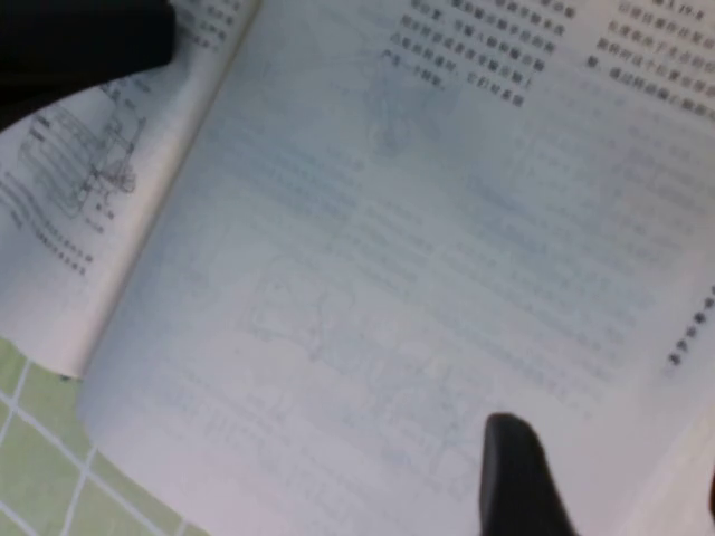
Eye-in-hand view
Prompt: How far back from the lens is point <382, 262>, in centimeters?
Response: 19.9 cm

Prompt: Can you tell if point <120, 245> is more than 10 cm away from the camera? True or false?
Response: true

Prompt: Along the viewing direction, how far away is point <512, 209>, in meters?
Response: 0.187 m

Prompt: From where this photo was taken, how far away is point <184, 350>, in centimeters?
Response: 22.1 cm

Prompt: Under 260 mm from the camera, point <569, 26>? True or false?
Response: true

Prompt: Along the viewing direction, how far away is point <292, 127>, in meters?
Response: 0.212 m

